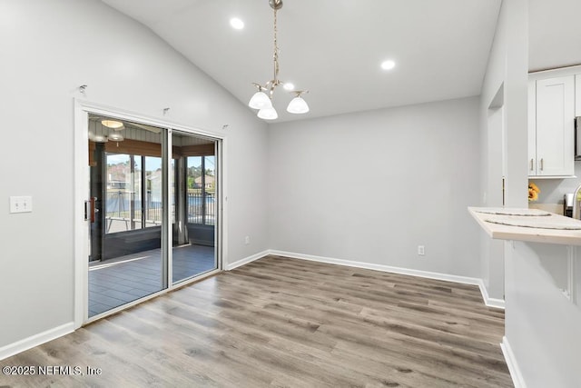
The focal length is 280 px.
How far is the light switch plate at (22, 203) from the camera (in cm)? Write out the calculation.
Opposite edges: (9, 204), (32, 204)
Physical span ≈ 19.2 cm
Apparent span = 32 − 9 = 23 px
Depth = focal length × physical span / apparent span = 280 × 19.2 / 23 = 233.7 cm
